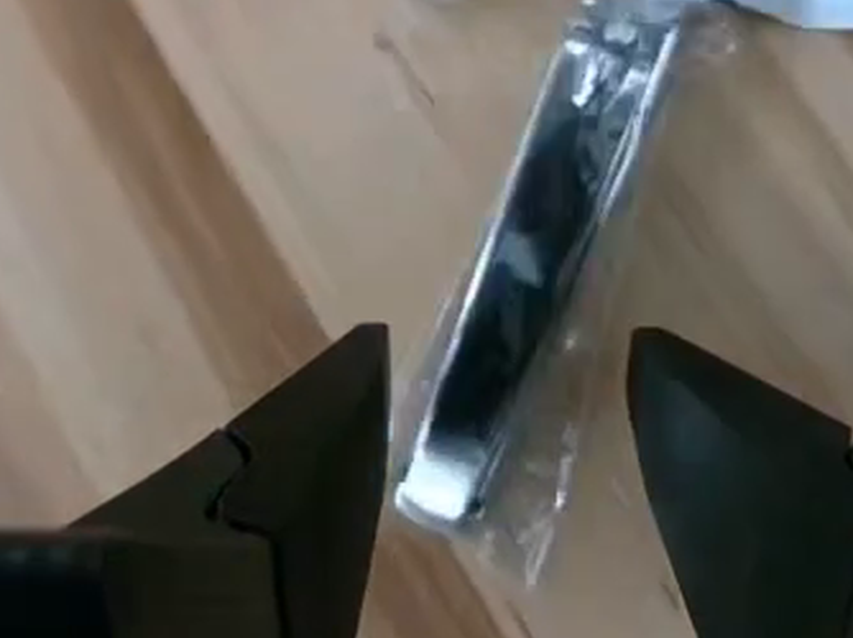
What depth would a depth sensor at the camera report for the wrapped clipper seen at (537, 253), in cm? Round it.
Roughly 11 centimetres.
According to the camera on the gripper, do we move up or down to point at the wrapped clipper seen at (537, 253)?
Up.
